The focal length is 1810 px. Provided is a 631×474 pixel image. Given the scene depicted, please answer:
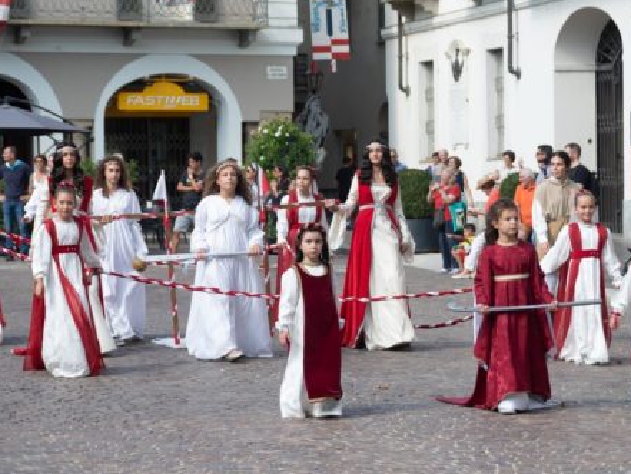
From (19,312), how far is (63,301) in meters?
5.97

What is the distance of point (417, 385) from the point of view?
42.9 feet

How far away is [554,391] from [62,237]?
4197mm

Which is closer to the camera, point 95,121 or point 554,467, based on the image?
point 554,467

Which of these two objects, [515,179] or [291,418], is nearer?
[291,418]

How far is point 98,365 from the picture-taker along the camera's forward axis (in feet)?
46.3

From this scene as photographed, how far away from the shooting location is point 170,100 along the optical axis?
36997 mm

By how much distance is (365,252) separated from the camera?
52.3 ft

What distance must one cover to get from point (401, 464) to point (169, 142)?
29.3 meters

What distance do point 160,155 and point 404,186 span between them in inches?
403

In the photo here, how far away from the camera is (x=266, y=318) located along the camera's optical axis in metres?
15.5

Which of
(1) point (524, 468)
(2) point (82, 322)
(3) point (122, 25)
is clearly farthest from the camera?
(3) point (122, 25)

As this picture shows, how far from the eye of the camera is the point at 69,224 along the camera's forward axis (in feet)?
47.7

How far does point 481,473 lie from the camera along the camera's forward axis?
9363mm

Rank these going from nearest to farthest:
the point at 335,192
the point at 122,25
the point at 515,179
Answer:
the point at 515,179, the point at 122,25, the point at 335,192

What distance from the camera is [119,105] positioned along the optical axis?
36.6 m

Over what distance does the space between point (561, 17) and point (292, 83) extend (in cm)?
926

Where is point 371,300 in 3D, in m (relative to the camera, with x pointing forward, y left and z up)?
(14.55, -0.45, -0.51)

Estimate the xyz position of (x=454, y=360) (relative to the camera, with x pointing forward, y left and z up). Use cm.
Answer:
(1479, -113, -100)

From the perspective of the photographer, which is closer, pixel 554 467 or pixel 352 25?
pixel 554 467

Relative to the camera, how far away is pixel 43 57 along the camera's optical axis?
3565 centimetres

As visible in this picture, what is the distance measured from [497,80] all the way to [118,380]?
20.3m

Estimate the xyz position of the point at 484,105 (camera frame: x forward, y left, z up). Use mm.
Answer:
(33188, -3088, 2408)
